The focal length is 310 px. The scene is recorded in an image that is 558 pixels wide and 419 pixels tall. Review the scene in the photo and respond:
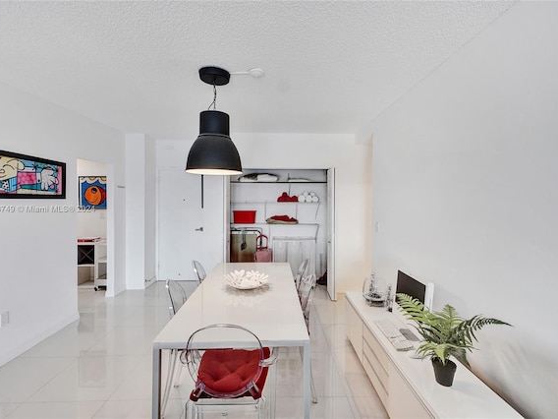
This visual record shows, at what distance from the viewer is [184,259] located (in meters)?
5.51

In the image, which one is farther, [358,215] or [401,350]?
[358,215]

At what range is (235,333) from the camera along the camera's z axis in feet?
5.77

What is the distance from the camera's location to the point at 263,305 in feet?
7.44

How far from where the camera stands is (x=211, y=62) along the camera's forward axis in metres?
2.37

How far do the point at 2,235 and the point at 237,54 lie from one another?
8.53 feet

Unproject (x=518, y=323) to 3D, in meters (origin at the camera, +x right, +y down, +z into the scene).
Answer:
(1.23, 0.58, 1.58)

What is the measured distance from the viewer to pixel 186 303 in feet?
7.69

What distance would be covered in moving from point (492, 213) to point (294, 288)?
159 centimetres

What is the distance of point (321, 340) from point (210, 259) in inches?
108

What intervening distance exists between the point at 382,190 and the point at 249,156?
7.32ft

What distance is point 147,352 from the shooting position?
3003mm

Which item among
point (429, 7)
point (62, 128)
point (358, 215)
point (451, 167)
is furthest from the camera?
point (358, 215)

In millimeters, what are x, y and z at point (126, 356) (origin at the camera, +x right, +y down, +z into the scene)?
(-1427, 1374, 2928)

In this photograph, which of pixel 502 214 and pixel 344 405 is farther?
pixel 344 405

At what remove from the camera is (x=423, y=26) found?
6.06 ft

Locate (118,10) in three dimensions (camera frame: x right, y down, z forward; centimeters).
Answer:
(-88, -110, 173)

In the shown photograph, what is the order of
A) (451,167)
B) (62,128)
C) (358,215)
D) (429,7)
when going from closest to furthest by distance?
(429,7), (451,167), (62,128), (358,215)

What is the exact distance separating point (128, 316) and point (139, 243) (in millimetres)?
1390

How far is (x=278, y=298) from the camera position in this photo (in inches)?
95.7

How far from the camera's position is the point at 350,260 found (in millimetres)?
4912

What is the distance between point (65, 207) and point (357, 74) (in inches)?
137

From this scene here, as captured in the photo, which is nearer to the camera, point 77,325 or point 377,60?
point 377,60
